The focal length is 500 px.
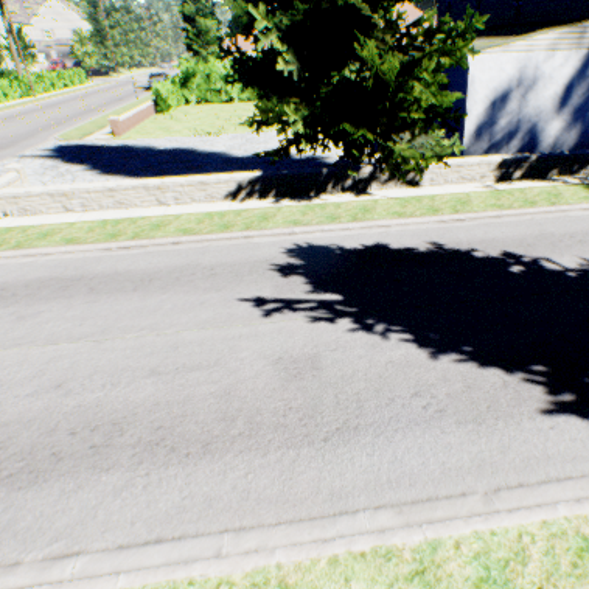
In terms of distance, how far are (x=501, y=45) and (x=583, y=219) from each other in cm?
831

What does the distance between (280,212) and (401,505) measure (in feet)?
32.8

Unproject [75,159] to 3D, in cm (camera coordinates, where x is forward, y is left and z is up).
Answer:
(2299, 912, 566)

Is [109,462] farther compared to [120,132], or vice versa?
[120,132]

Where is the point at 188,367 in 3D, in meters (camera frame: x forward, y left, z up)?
(7.39, 1.47, -1.08)

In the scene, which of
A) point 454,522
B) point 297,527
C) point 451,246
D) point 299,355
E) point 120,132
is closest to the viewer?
point 454,522

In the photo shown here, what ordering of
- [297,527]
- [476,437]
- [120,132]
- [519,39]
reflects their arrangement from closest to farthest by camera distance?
[297,527] → [476,437] → [519,39] → [120,132]

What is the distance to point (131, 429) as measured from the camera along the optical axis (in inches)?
247

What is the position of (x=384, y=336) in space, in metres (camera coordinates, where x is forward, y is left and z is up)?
(7.64, -1.45, -0.67)

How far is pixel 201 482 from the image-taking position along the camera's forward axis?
5.36m

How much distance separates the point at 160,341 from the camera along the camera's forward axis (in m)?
8.17

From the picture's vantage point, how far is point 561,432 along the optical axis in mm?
5359

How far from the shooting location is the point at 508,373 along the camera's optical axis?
6451 mm

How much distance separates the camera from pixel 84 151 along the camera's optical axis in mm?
24593

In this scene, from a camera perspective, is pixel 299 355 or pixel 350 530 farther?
pixel 299 355

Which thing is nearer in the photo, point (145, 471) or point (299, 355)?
point (145, 471)

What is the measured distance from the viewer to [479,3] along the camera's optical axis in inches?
1089

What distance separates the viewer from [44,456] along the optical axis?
6.02 m

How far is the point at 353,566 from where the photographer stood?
13.5 ft

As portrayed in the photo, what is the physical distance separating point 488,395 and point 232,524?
3.49 meters

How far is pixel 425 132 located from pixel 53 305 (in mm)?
10374

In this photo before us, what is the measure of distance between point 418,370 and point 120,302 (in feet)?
18.8

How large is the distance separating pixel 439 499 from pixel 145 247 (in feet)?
31.0
